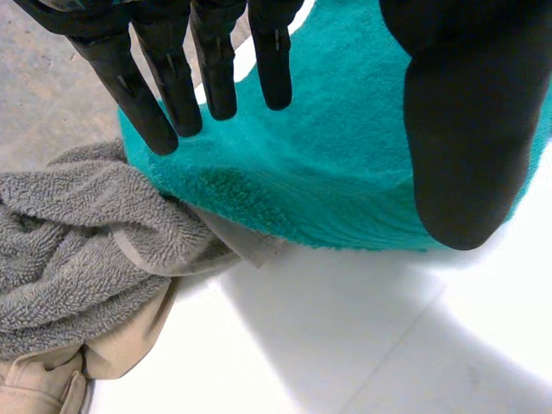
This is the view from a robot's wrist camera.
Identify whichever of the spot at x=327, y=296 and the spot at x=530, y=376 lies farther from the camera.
The spot at x=327, y=296.
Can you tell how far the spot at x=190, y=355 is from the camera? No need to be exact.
201 mm.
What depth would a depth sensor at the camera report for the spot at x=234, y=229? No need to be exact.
203 mm.
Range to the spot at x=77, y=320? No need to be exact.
203 mm.
